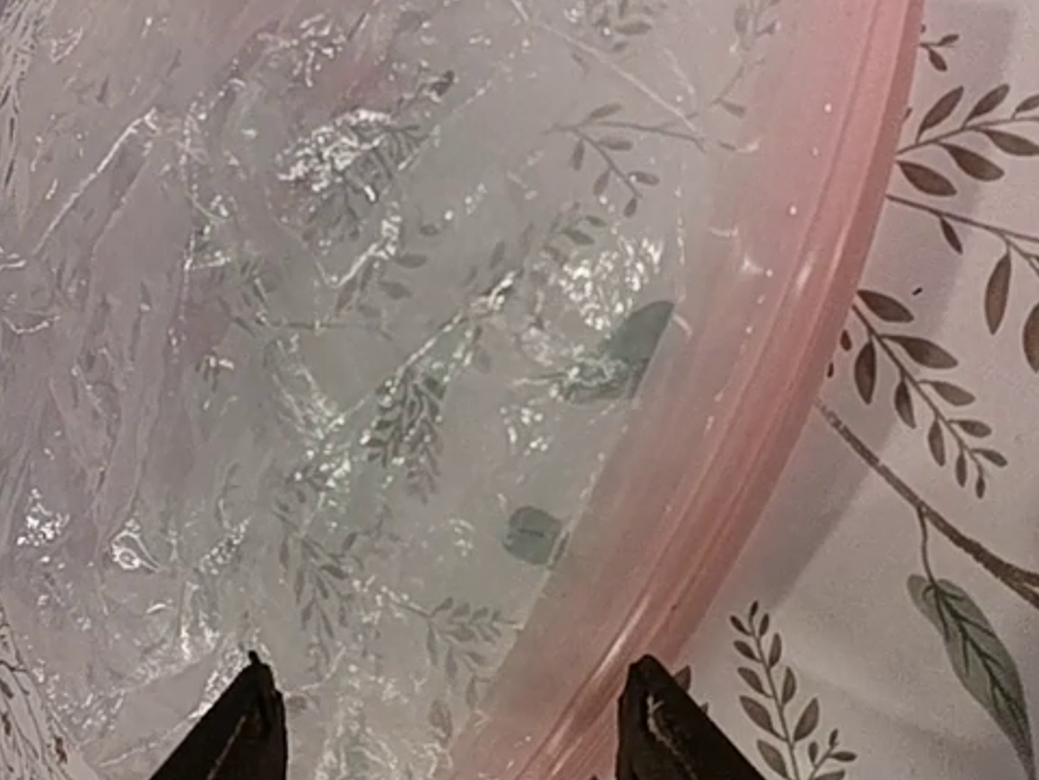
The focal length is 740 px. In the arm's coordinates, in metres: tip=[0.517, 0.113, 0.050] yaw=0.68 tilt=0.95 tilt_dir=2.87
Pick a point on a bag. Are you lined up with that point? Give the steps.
Bag: at (371, 297)
Where the gripper would land, going straight down: (593, 647)
Error right in the image ≈ -0.056 m
Error up in the image ≈ 0.079 m
Image right, in the arm's axes = (cos(yaw), sin(yaw)) = (cos(0.68), sin(0.68)) = (0.778, 0.629)
Image up, in the arm's axes = (-sin(yaw), cos(yaw)) = (-0.629, 0.778)
Move = error right × image right + error up × image up = -0.056 × (0.778, 0.629) + 0.079 × (-0.629, 0.778) = (-0.093, 0.026) m
New position = tip + move = (0.517, 0.113) + (-0.093, 0.026) = (0.424, 0.139) m
Distance to move = √((-0.093)² + 0.026²) = 0.097 m
Lined up (within 0.02 m)? 0.097 ≥ 0.02, so no
